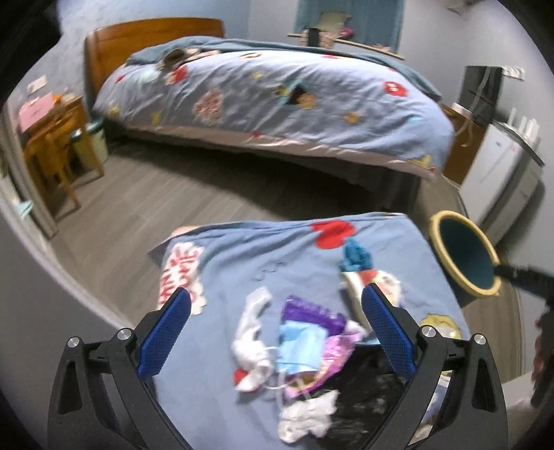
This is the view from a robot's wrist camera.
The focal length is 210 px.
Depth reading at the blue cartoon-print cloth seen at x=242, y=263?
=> 33 cm
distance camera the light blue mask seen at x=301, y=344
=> 22 cm
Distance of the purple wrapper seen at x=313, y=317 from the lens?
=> 26 cm
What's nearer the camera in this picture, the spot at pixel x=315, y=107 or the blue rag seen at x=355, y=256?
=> the blue rag seen at x=355, y=256
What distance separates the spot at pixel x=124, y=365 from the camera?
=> 5 cm
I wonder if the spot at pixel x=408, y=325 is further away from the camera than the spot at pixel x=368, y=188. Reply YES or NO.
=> NO
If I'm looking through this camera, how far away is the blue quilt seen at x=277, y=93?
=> 59 cm
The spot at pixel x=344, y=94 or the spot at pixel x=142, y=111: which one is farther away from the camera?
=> the spot at pixel x=142, y=111
